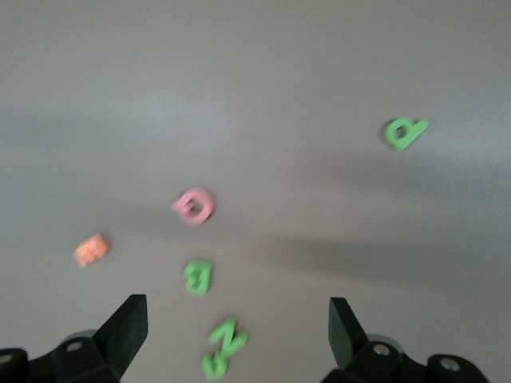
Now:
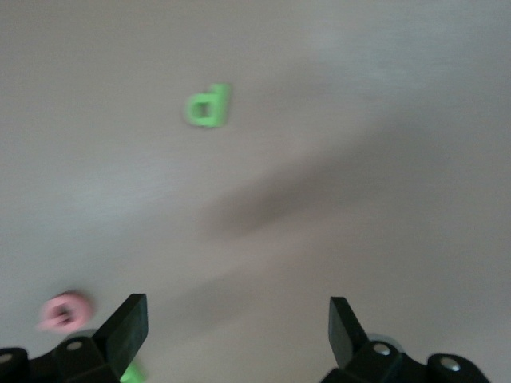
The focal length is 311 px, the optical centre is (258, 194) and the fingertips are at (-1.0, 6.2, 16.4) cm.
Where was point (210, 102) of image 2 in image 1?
[408, 130]
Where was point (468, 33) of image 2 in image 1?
out of view
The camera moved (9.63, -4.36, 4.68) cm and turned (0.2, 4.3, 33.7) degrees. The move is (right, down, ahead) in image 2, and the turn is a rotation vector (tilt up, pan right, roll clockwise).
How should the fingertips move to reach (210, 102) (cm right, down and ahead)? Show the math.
In image 1: (408, 130)
Lens distortion: small
Corrected for the turn = (408, 130) rotated by (-0.2, -4.3, -33.7) degrees = (323, 69)
Shift in x = 323 - 210 = 113 px
Pixels from centre = 323 - 258 = 65 px
Depth = (focal length * move right - pixels from centre * move ahead) / shift = (311 * 9.63 - 65 * 4.68) / 113 = (2994.93 - 304.2) / 113 = 2690.73 / 113 = 23.8 cm
Right of the camera = (x - centre x) * depth / focal length = (210 - 258) * 23.8 / 311 = -3.7 cm
Down from the camera = (y - centre y) * depth / focal length = (102 - 194) * 23.8 / 311 = -7.0 cm
Offset = (right, down, depth) - fingertips = (-3.7, -7.0, 23.8) - (-1.0, 6.2, 16.4) = (-2.7, -13.2, 7.4) cm
If I closed now, would that point be between the fingertips? no
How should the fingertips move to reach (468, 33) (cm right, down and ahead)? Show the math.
In image 1: out of view, so can't triangulate
Depth by eye ~ 23.6 cm
Right of the camera ~ 16.2 cm
Down from the camera ~ -12.5 cm
Offset = (right, down, depth) - fingertips = (16.2, -12.5, 23.6) - (-1.0, 6.2, 16.4) = (17.2, -18.7, 7.2) cm
If I closed now, would that point be between the fingertips? no
